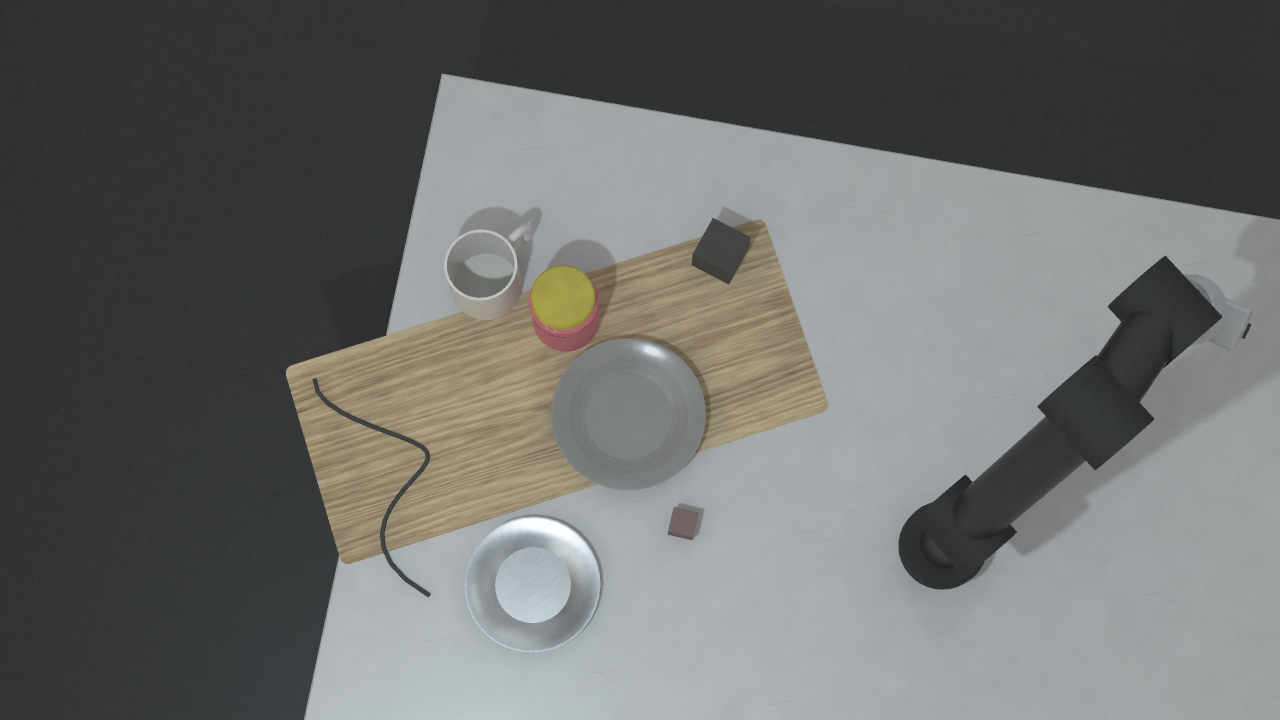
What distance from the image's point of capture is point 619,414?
2.368 meters

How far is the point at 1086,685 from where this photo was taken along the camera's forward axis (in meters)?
2.311

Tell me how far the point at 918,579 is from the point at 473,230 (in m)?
0.624

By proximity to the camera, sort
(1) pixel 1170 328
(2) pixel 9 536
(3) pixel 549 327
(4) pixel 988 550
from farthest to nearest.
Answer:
(2) pixel 9 536 > (3) pixel 549 327 > (4) pixel 988 550 > (1) pixel 1170 328

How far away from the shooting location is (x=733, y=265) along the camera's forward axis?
7.738 ft

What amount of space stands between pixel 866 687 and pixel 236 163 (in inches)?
51.70

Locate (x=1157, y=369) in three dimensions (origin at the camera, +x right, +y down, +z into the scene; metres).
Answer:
(0.481, 0.009, 1.950)

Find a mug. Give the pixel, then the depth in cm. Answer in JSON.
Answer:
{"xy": [486, 271], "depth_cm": 240.3}

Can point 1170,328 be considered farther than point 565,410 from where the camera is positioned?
No

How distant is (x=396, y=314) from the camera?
2.398 metres

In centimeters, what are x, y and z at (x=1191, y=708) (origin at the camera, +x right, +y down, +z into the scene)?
(60.6, 38.3, 230.6)

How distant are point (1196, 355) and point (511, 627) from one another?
83.4 centimetres

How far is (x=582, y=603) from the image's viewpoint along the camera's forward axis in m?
2.318

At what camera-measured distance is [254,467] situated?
2.987 metres

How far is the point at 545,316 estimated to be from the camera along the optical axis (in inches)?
89.70

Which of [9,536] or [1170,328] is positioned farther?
[9,536]

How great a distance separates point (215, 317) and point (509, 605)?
0.912 metres

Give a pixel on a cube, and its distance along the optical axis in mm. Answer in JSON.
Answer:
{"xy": [720, 251], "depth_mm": 2362}

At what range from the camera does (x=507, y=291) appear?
7.591 ft
